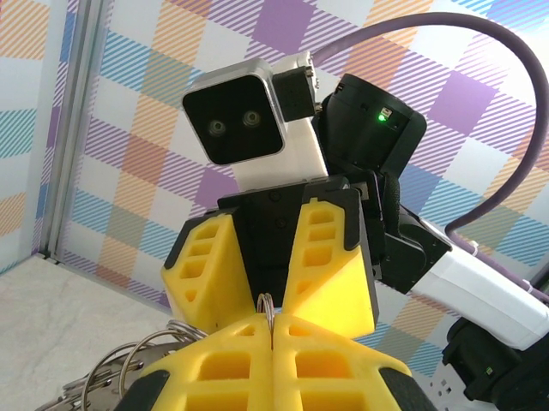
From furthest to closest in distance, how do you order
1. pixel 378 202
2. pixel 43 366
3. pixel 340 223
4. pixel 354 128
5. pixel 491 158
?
pixel 491 158
pixel 43 366
pixel 354 128
pixel 378 202
pixel 340 223

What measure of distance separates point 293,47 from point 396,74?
19.0 centimetres

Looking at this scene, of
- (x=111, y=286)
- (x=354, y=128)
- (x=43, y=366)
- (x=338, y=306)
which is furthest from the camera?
(x=111, y=286)

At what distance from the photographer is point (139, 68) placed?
659 millimetres

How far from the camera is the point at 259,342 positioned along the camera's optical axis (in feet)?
0.242

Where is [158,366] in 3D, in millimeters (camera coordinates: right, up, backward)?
(-22, -31, -66)

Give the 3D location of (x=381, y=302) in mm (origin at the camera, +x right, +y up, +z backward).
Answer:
(254, -219, -764)

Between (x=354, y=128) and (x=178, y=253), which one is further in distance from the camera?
(x=354, y=128)

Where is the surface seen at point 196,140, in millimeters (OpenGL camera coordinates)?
(-152, 136, -694)

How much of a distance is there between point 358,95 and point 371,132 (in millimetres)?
26

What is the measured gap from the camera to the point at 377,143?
229 millimetres

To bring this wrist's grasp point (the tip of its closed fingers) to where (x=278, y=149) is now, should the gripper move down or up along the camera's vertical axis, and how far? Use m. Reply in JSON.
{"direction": "up", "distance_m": 0.064}

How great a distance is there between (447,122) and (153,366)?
2.210 feet

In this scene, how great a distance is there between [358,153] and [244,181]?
0.088 metres

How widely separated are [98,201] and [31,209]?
13.0 cm

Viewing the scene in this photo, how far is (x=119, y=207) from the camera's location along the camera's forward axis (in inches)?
30.47

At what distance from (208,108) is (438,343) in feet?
2.755

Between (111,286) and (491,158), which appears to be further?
(111,286)

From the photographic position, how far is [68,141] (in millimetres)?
701

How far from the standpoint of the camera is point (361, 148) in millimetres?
229

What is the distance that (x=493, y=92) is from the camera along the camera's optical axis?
0.584 meters

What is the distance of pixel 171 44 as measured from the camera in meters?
0.634

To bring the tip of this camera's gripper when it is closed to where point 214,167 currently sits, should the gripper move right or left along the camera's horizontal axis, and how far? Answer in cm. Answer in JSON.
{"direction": "left", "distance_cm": 11.6}

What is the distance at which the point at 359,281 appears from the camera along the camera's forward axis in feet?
0.384

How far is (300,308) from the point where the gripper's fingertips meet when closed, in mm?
14

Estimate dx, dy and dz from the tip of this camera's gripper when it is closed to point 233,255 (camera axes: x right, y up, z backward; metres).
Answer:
(-0.018, 0.012, -0.067)

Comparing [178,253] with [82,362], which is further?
[82,362]
